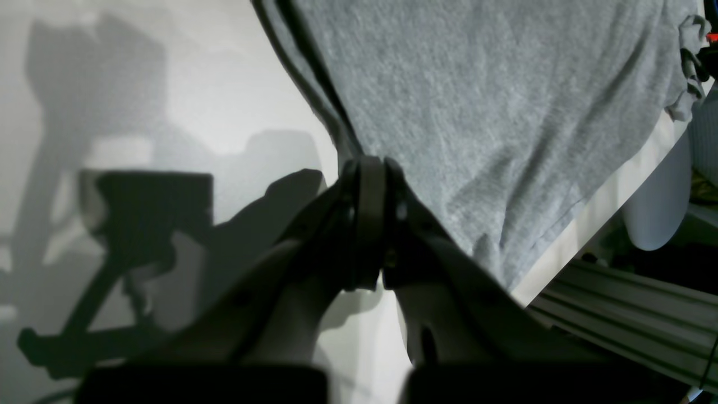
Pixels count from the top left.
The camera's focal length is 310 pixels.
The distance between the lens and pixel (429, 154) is 18 cm.
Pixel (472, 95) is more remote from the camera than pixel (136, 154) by 7 cm.
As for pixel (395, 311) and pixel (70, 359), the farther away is pixel (395, 311).
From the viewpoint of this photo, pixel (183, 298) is 14 cm away.
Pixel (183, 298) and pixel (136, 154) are 7 cm apart.
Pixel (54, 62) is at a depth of 11 cm.
